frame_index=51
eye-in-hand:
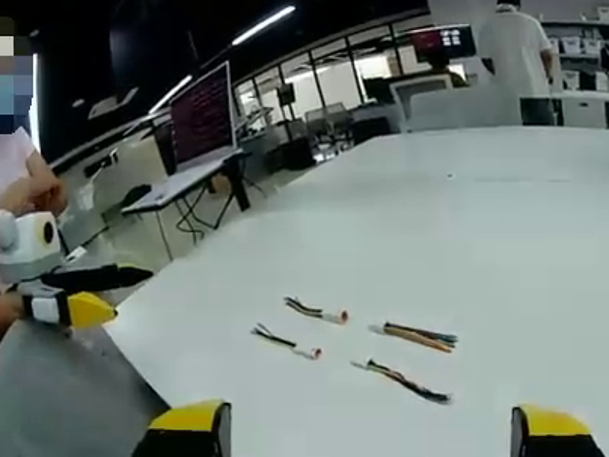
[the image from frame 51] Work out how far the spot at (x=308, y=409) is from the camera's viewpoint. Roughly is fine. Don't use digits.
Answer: twenty-two centimetres
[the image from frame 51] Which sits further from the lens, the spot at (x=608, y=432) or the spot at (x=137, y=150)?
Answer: the spot at (x=137, y=150)
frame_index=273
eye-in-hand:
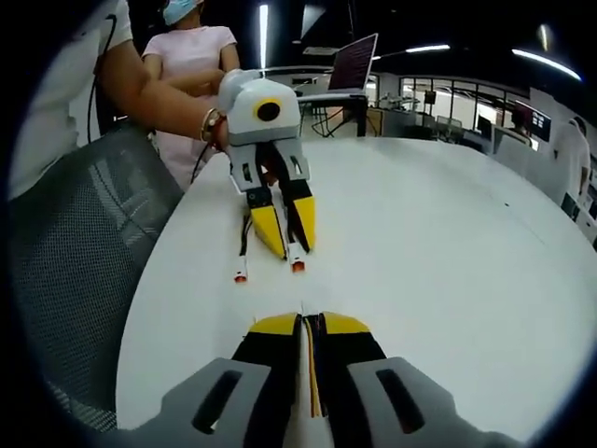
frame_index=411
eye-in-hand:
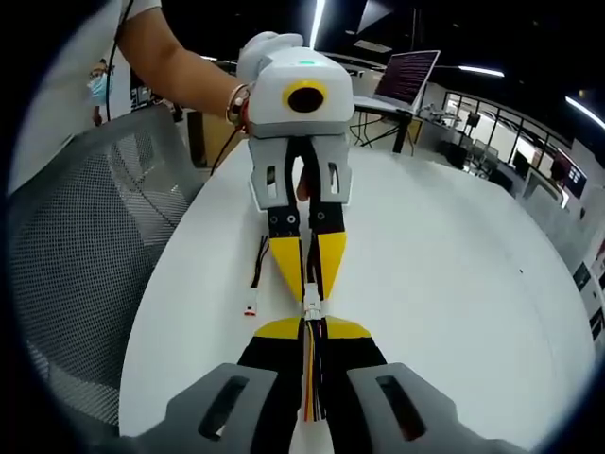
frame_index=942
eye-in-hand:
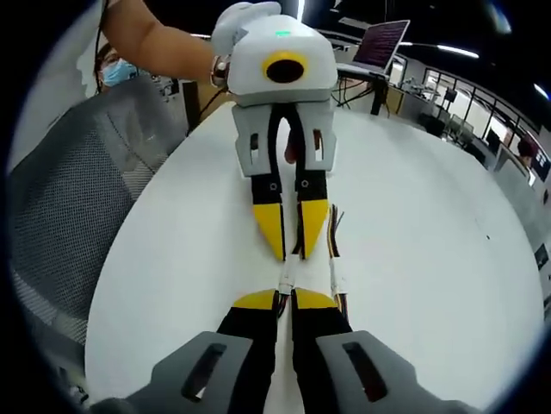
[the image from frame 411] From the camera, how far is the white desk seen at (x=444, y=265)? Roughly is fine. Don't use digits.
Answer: twenty-two centimetres
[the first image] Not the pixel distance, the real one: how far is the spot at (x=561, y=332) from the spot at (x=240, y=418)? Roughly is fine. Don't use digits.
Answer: twenty-eight centimetres
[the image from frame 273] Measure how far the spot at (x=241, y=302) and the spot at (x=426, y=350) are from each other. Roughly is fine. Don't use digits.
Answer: fourteen centimetres
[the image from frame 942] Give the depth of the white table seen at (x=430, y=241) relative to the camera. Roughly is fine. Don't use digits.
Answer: seventeen centimetres
